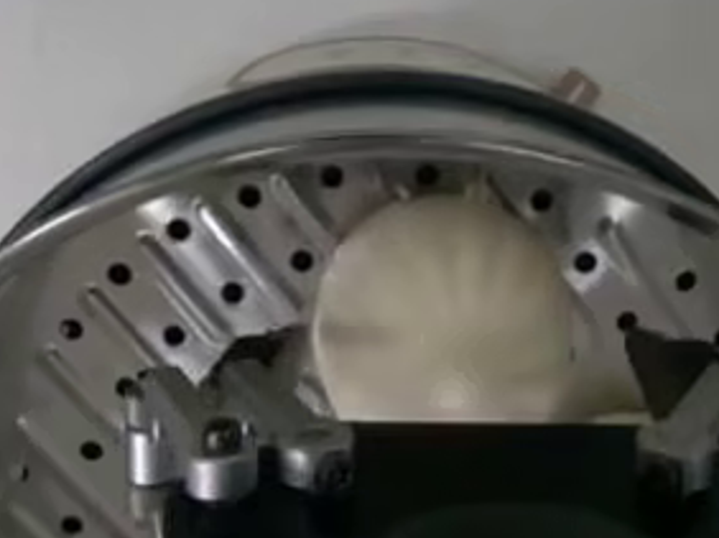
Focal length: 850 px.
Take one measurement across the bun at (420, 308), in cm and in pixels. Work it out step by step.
Actual size ~ 7.5 cm
Edges: (314, 308), (569, 308)
Apparent size = 569 - 314 = 255 px
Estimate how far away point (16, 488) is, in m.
0.262
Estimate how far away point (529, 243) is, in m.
0.244
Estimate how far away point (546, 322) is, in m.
0.238
